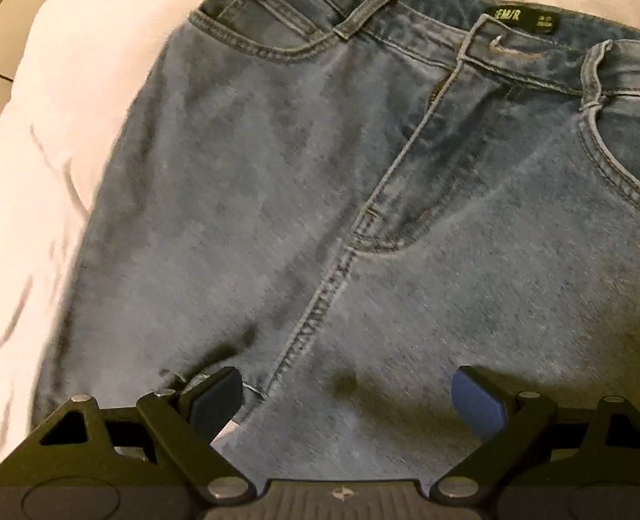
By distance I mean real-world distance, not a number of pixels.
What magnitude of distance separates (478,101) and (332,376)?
0.565 ft

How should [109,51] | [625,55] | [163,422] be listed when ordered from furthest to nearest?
[109,51] → [625,55] → [163,422]

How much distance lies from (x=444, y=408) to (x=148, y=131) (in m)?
0.281

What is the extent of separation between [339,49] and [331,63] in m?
0.013

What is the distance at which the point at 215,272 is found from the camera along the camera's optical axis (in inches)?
10.16

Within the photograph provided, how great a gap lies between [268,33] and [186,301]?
202mm

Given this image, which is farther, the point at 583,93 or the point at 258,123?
the point at 258,123

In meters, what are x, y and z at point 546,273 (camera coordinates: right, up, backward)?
(0.102, -0.005, -0.155)

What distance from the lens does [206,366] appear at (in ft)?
0.801

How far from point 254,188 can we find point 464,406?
7.49 inches

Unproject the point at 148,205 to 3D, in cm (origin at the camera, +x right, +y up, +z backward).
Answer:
(-13.5, 4.4, -28.3)

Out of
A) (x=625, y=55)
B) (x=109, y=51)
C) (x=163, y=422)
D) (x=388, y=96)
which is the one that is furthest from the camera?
(x=109, y=51)

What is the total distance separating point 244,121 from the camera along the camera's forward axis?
25.4cm

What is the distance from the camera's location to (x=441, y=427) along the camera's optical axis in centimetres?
16.7

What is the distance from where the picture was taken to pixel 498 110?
0.611 ft

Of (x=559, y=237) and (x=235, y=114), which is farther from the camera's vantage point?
(x=235, y=114)

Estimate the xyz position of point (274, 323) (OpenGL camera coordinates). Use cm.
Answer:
(-2.7, -3.8, -22.9)

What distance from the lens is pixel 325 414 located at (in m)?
0.199

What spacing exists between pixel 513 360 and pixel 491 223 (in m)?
0.066

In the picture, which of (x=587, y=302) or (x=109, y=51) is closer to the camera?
(x=587, y=302)

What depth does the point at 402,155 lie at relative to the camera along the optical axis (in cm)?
20.9

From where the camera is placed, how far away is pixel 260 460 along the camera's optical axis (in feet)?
0.687

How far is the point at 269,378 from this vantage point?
222 millimetres
